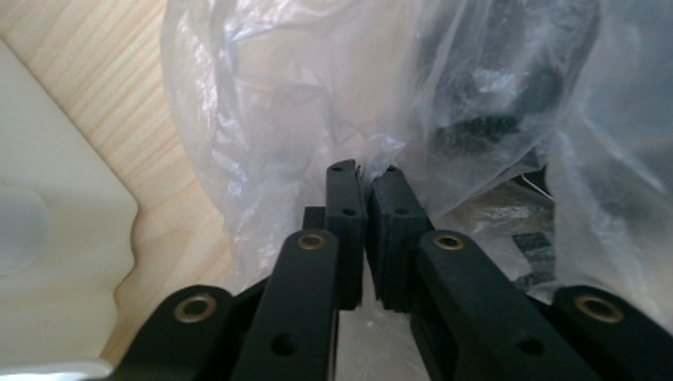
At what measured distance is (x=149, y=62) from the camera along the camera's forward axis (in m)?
0.143

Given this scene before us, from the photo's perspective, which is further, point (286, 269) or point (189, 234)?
point (189, 234)

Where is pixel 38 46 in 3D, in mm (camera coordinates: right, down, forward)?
(-134, -65, 154)

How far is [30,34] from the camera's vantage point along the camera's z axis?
6.14 inches

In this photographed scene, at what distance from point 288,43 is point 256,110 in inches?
1.00

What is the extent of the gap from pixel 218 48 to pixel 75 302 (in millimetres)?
96

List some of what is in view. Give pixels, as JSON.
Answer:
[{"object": "crumpled film", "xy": [262, 102]}]

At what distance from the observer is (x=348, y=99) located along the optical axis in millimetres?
109

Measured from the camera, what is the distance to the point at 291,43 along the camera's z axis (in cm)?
11.8

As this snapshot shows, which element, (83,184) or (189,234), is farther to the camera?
(189,234)

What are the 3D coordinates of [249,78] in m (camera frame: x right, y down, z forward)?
(-0.030, -0.039, 0.120)

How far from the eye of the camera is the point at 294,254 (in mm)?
70

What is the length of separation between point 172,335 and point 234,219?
6.4 centimetres

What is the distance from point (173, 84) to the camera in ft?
0.436

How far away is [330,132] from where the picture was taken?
11.0cm

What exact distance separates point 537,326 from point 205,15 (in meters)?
0.141

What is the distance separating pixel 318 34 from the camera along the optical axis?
11.6 centimetres

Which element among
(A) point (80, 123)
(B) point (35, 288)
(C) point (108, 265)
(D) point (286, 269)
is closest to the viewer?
(D) point (286, 269)
